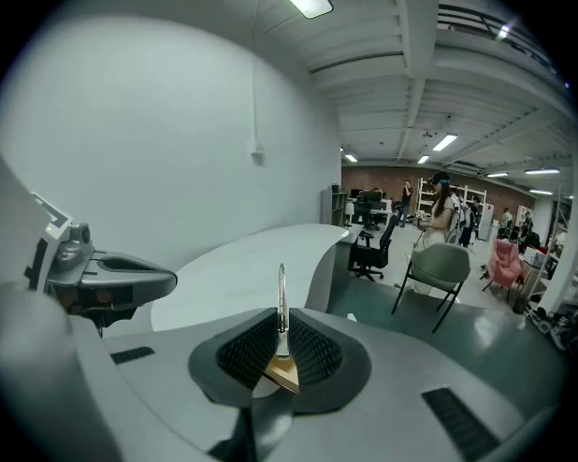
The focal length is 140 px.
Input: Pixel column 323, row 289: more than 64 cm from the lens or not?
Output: yes
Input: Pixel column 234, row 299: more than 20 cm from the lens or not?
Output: yes
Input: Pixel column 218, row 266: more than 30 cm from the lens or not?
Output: yes
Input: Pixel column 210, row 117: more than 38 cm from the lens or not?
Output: yes
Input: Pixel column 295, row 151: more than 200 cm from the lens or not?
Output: no
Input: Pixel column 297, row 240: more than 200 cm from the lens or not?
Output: no
